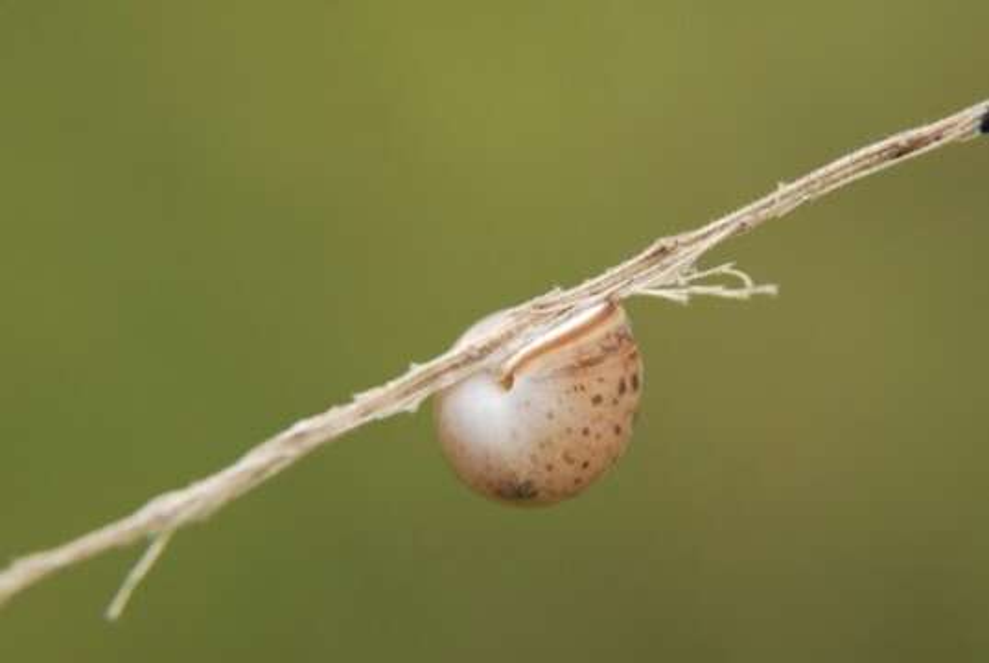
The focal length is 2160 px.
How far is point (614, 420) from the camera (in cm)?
12.9
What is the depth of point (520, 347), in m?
0.127
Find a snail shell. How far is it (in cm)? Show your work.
Pixel: (546, 411)
Edges: (459, 476), (634, 343)
Apparent size = √((634 - 459)² + (476 - 343)²) = 220 px
True size ≈ 1.3 cm
Depth = focal length · true size / apparent size = 2160 · 1.3 / 220 = 12.8 cm
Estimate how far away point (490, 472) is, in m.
0.128
